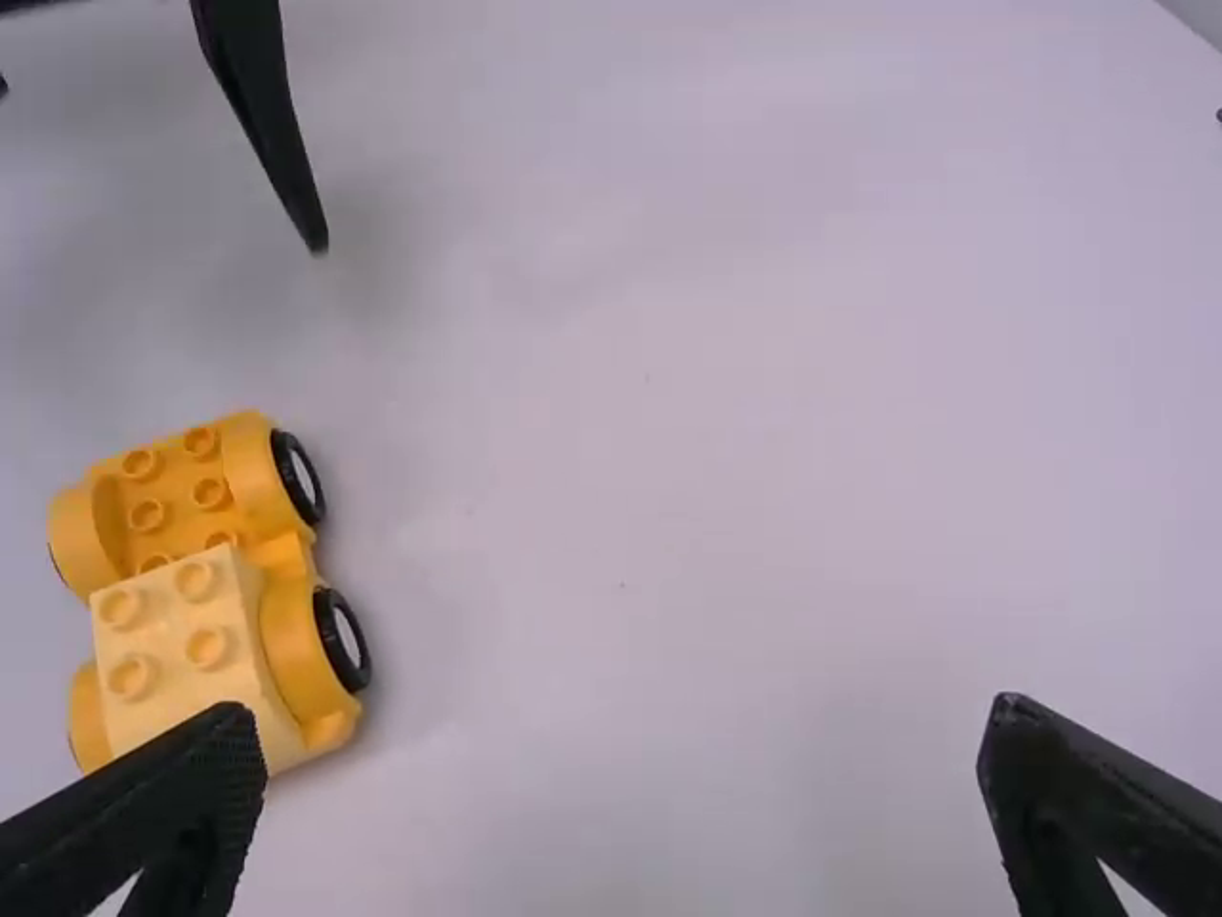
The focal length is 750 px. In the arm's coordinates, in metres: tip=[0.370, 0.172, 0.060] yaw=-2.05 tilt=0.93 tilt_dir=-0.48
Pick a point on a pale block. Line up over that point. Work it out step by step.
Pale block: at (188, 640)
Where the gripper would land: (621, 795)
Offset right in the image ≈ -0.089 m
Offset up in the image ≈ 0.027 m
Image right, in the arm's axes = (cos(yaw), sin(yaw)) = (cos(-2.05), sin(-2.05)) = (-0.461, -0.887)
Image up, in the arm's axes = (-sin(yaw), cos(yaw)) = (0.887, -0.461)
Move = offset right × image right + offset up × image up = -0.089 × (-0.461, -0.887) + 0.027 × (0.887, -0.461) = (0.065, 0.066) m
New position = tip + move = (0.370, 0.172) + (0.065, 0.066) = (0.435, 0.238) m
Distance to move = √(0.065² + 0.066²) = 0.093 m
Lined up before moving (within 0.02 m)? 0.093 ≥ 0.02, so no
